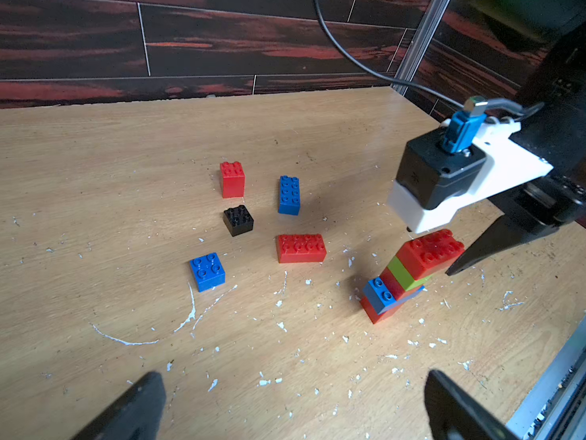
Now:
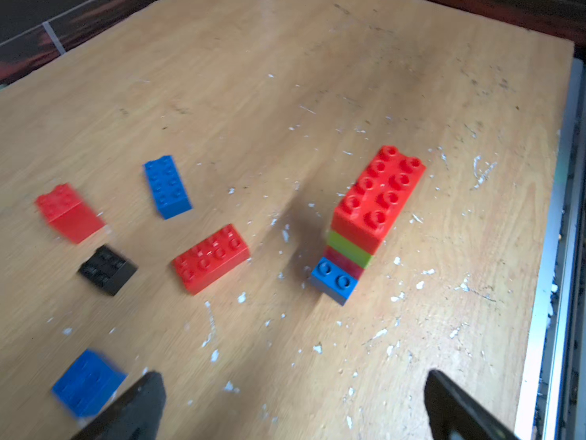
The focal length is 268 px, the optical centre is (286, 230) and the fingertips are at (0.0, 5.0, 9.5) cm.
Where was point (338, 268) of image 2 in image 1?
[386, 287]
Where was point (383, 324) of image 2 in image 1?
[396, 352]
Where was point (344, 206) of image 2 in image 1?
[411, 242]
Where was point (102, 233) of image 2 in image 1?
[240, 200]
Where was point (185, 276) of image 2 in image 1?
[284, 246]
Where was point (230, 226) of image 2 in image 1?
[320, 236]
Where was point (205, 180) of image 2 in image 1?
[310, 204]
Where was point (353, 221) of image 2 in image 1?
[412, 252]
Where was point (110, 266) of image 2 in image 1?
[243, 218]
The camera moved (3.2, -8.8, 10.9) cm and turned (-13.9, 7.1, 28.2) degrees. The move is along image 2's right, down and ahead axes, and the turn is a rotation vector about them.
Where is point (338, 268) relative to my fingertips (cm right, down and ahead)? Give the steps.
Match in image 1: (386, 287)
Lens distortion: small
Without the rotation = (386, 287) rotated by (13.9, -7.1, -28.2) degrees = (350, 179)
Shift in y = 179 - 268 = -89 px
Pixels from centre = 179 - 230 = -51 px
Depth = (focal length · move down - pixels from centre · move ahead) / shift = (268 · (-8.8) - (-51) · 10.9) / (-89) = (-2358.4 - (-555.9)) / (-89) = -1802.5 / (-89) = 20.3 cm
Right of the camera ≈ 3.9 cm
Down from the camera ≈ 2.7 cm
From the fingertips = (right, down, depth) - fingertips = (3.9, 2.7, 20.3) - (0.0, 5.0, 9.5) = (3.9, -2.3, 10.8) cm
If I closed now, would that point be between the fingertips? no
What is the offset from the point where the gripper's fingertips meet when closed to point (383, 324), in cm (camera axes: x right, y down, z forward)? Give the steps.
Match in image 1: (396, 352)
Lens distortion: small
Without the rotation = (396, 352) rotated by (13.9, -7.1, -28.2) degrees = (380, 228)
Shift in y = 228 - 324 = -96 px
Pixels from centre = 228 - 230 = -2 px
Depth = (focal length · move down - pixels from centre · move ahead) / shift = (268 · (-8.8) - (-2) · 10.9) / (-96) = (-2358.4 - (-21.8)) / (-96) = -2336.6 / (-96) = 24.3 cm
Right of the camera ≈ 8.8 cm
Down from the camera ≈ 8.1 cm
From the fingertips = (right, down, depth) - fingertips = (8.8, 8.1, 24.3) - (0.0, 5.0, 9.5) = (8.8, 3.1, 14.8) cm
If I closed now, would that point be between the fingertips? no
